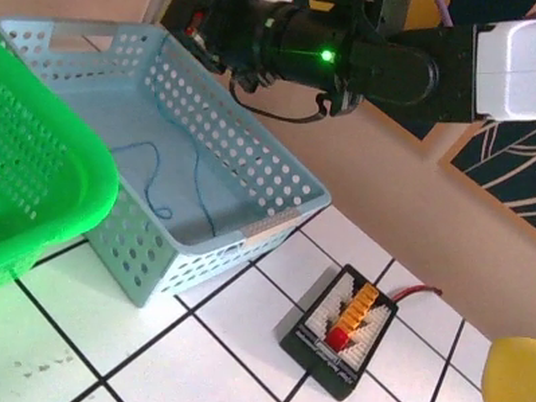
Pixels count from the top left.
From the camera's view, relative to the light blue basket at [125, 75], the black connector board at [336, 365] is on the right.
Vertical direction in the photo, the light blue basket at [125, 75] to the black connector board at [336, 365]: down.
